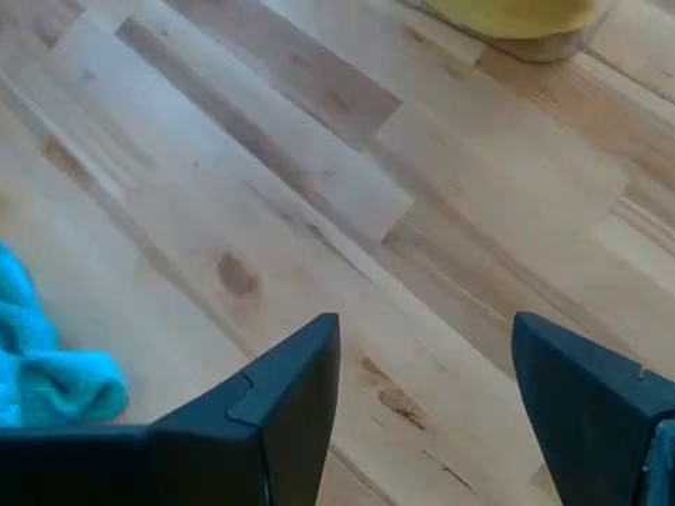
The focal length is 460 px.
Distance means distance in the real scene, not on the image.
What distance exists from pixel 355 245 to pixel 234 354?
0.327 ft

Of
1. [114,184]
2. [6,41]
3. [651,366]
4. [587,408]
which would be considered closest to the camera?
[587,408]

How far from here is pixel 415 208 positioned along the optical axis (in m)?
0.27

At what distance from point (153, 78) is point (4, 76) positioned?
144 millimetres

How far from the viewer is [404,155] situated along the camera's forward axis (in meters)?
0.28

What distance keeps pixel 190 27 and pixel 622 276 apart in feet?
1.12

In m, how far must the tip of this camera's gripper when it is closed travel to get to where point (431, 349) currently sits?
0.15

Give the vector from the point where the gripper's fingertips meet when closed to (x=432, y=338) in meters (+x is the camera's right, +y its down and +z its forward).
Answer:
(0.030, 0.029, 0.144)

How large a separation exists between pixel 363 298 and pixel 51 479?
0.766 ft

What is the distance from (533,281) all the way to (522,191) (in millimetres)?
52

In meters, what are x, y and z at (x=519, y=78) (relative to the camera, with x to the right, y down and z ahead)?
(0.111, -0.107, 0.267)

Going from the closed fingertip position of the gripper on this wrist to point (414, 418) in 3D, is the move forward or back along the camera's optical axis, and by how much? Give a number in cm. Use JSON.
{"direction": "forward", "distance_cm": 13.8}

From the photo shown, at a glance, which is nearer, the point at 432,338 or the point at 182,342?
the point at 432,338

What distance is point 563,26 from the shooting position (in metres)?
0.25

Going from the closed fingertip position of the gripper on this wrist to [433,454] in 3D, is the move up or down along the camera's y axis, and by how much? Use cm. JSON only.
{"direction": "down", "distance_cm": 8.8}

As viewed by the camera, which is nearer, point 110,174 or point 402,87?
point 402,87

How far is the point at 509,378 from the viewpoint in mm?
234

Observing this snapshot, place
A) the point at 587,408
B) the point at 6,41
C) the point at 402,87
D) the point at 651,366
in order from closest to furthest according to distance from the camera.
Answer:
the point at 587,408
the point at 651,366
the point at 402,87
the point at 6,41

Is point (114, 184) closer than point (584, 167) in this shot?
No

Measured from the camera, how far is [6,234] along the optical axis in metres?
0.37

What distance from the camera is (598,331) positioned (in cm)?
22.5

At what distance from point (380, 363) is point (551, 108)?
0.588ft

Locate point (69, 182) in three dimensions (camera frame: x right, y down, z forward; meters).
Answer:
(-0.195, -0.052, 0.358)

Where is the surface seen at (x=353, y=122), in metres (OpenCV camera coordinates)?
(0.011, -0.084, 0.296)

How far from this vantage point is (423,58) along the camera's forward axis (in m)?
0.29

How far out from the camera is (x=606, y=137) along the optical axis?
24.3 centimetres

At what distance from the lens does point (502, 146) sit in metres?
0.26
